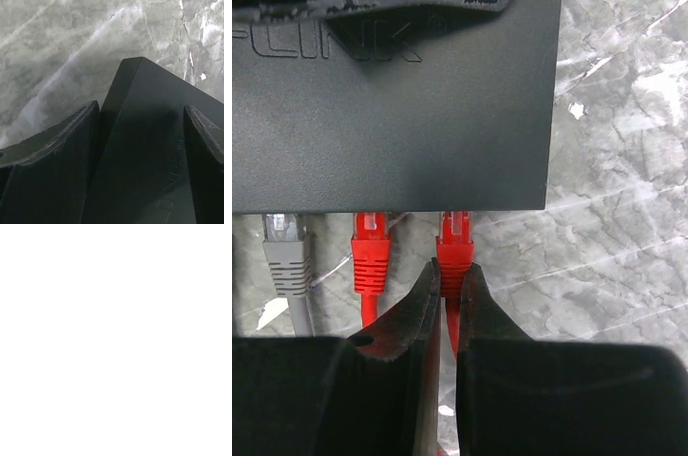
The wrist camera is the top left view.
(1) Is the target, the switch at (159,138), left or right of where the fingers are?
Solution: Right.
